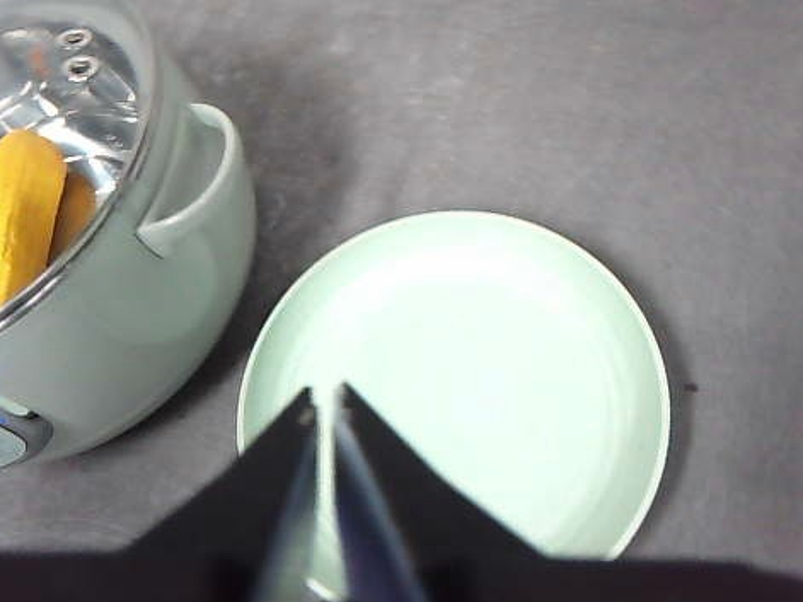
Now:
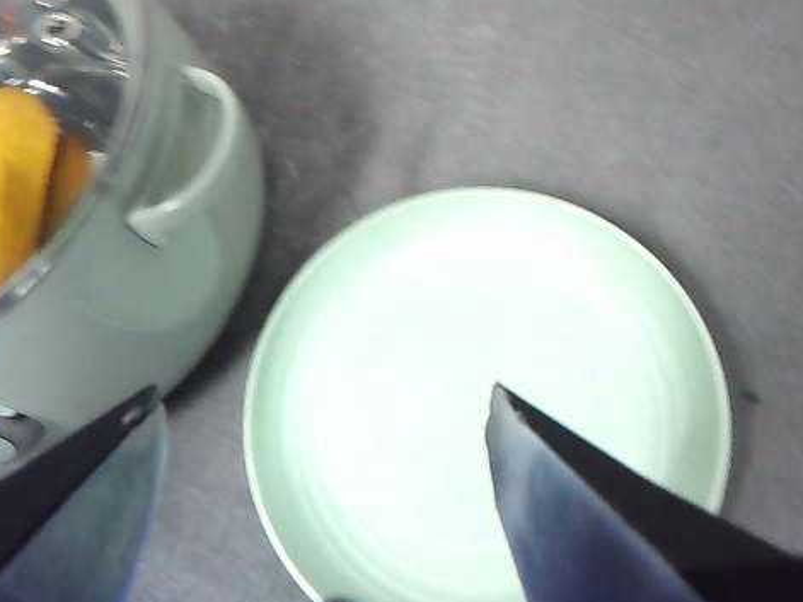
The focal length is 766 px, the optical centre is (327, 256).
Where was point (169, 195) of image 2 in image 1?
[175, 212]
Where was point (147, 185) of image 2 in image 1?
[154, 202]
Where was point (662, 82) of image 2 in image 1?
[608, 121]
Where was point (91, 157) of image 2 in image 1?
[95, 195]
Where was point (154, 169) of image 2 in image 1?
[160, 188]
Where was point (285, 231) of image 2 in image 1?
[274, 256]
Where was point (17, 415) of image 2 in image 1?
[31, 414]
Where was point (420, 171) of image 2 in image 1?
[396, 200]
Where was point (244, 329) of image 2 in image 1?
[237, 346]
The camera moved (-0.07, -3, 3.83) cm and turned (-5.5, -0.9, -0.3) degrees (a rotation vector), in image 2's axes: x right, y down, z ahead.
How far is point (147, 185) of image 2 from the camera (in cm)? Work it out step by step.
Same point in image 1: (154, 202)
Lens distortion: small
With the camera's turn undone = (154, 202) rotated by (5.5, 0.9, 0.3) degrees = (165, 127)
Shift in y = 127 - 185 = -58 px
Pixels from centre = 127 - 256 = -129 px
Depth = (focal length · move down - pixels from centre · move ahead) / shift = (766 · (-3) - (-129) · 3.83) / (-58) = (-2298 - (-494.07)) / (-58) = -1803.93 / (-58) = 31.1 cm
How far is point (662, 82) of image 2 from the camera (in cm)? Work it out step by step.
Same point in image 1: (608, 121)
Lens distortion: small
With the camera's turn undone = (608, 121) rotated by (5.5, 0.9, 0.3) degrees = (629, 44)
Shift in y = 44 - 82 = -38 px
Pixels from centre = 44 - 256 = -212 px
Depth = (focal length · move down - pixels from centre · move ahead) / shift = (766 · (-3) - (-212) · 3.83) / (-38) = (-2298 - (-811.96)) / (-38) = -1486.04 / (-38) = 39.1 cm
